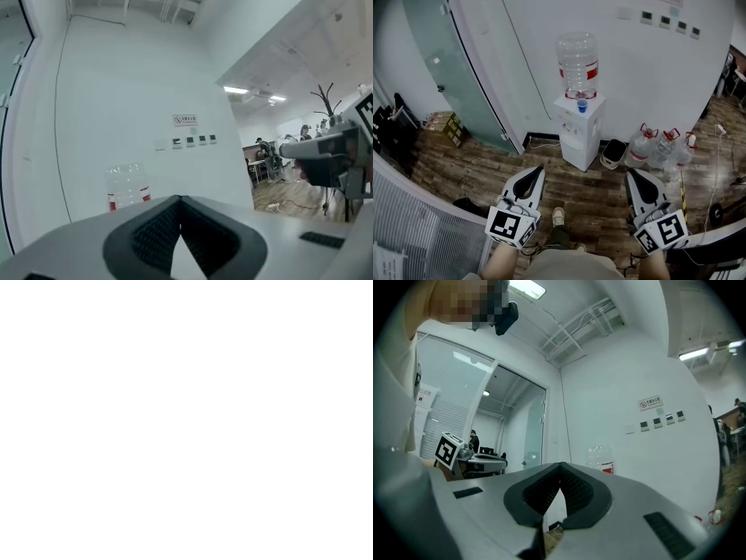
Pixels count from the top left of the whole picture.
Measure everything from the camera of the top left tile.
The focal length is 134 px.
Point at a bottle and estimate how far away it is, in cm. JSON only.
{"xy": [125, 187], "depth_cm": 65.9}
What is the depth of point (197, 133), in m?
1.273
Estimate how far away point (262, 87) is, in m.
4.097
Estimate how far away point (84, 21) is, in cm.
116.7
